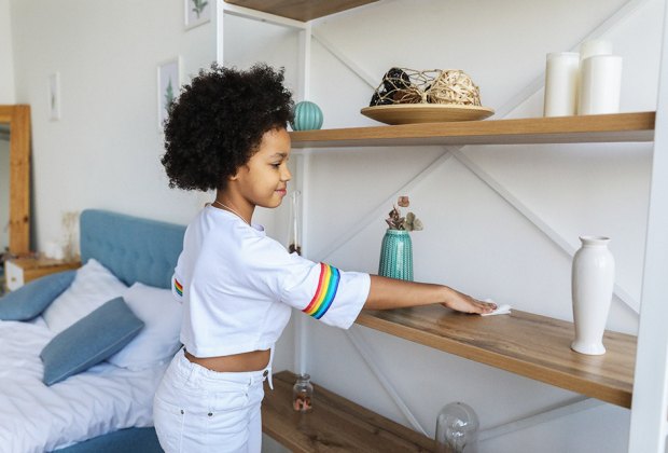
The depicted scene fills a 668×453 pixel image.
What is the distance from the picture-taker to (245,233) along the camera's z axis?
123cm

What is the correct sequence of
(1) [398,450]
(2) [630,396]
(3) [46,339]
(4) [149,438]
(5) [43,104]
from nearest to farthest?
1. (2) [630,396]
2. (1) [398,450]
3. (4) [149,438]
4. (3) [46,339]
5. (5) [43,104]

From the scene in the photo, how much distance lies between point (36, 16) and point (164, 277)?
2879mm

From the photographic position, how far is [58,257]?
4.00 metres

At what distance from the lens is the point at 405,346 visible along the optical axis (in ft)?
5.63

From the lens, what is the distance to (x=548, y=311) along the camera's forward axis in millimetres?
1358

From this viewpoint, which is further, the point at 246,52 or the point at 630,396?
the point at 246,52

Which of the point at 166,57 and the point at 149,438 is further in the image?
the point at 166,57

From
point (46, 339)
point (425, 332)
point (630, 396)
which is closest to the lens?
point (630, 396)

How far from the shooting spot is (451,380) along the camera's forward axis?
1590 mm

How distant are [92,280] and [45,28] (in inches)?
89.3

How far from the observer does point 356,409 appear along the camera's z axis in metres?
1.82

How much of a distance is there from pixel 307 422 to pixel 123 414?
76 cm

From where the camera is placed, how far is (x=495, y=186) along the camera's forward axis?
1439mm

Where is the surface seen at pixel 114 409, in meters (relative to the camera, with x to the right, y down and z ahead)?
(-0.80, 0.67, 2.00)

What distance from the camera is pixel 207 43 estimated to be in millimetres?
2477

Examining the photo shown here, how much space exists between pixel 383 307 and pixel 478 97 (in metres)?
0.53

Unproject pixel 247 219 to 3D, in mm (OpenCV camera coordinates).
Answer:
(-217, -18, 1376)

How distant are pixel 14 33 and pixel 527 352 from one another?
503cm

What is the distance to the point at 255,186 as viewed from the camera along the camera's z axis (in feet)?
4.29

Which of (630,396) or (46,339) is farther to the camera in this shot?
(46,339)

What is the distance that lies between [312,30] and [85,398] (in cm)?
156

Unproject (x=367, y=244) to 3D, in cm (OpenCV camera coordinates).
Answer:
(11, 6, 181)
